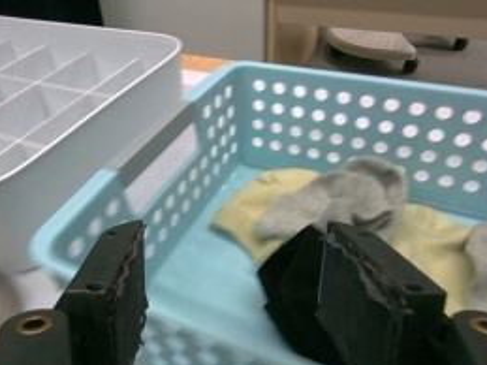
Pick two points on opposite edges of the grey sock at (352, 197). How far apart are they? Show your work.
Real span: about 7.2 cm
Edges: (281, 197), (405, 198)
Span in pixels = sqrt((405 - 281)^2 + (198 - 197)^2) = 124 px
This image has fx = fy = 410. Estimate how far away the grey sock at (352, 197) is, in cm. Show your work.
Depth = focal length * real span / span in pixels = 410 * 7.2 / 124 = 23.8 cm
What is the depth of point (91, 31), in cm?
40.0
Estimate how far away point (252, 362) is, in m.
0.14
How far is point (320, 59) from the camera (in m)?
1.86
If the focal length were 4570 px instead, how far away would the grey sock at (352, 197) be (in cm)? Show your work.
Depth = focal length * real span / span in pixels = 4570 * 7.2 / 124 = 265.4 cm
